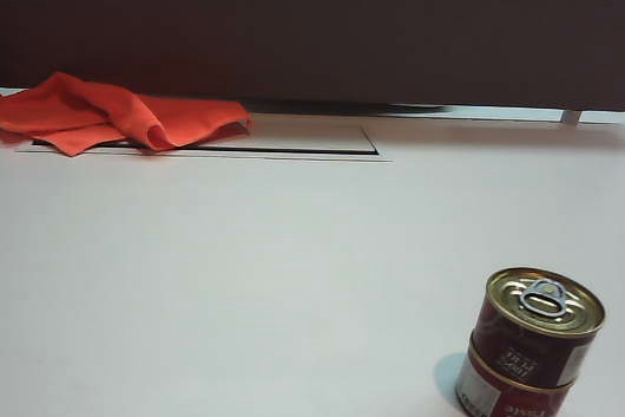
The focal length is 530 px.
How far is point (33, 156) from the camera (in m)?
0.533
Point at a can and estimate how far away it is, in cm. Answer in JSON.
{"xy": [539, 320], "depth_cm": 24.8}
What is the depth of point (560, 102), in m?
0.724
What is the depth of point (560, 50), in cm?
67.9
